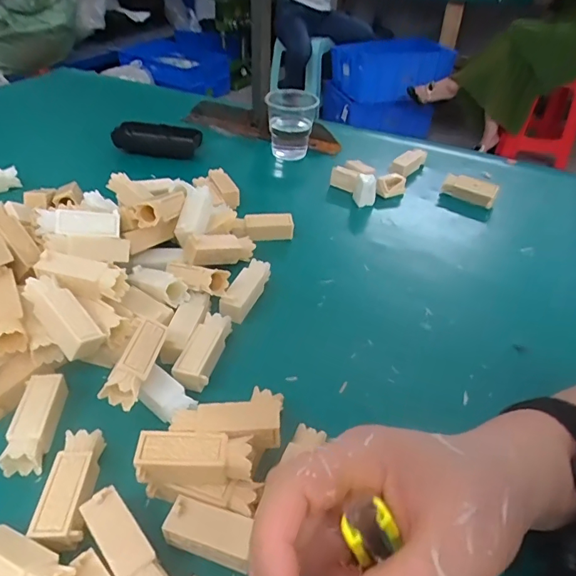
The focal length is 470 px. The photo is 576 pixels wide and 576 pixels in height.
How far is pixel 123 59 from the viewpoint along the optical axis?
7.882ft

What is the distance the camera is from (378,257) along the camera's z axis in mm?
446

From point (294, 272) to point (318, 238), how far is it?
0.061 metres

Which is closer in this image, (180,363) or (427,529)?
(427,529)

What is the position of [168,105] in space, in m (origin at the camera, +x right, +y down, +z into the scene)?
(-0.227, -0.345, 0.887)

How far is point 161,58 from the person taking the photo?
7.925ft

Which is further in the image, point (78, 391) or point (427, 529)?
point (78, 391)

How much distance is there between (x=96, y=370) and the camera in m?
0.336

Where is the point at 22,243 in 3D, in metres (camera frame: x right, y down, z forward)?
(-0.197, -0.033, 0.348)

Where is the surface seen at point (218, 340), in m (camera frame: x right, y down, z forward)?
(-0.051, 0.038, 0.345)

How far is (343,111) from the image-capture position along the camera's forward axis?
1992 millimetres

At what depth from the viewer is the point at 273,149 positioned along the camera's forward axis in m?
0.618

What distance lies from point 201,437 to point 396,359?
172mm

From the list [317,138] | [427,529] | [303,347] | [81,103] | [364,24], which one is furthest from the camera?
[364,24]

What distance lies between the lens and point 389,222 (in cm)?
49.2

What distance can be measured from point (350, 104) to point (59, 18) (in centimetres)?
145.4

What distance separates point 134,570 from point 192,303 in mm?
189

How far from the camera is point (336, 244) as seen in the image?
18.02 inches

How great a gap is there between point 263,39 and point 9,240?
1.328 ft

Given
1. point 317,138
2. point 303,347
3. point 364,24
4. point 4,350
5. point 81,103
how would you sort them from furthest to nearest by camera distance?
point 364,24 → point 81,103 → point 317,138 → point 303,347 → point 4,350

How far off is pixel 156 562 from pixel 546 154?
2.219m

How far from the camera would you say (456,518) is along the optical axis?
15.9 centimetres

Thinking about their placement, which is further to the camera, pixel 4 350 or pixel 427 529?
pixel 4 350
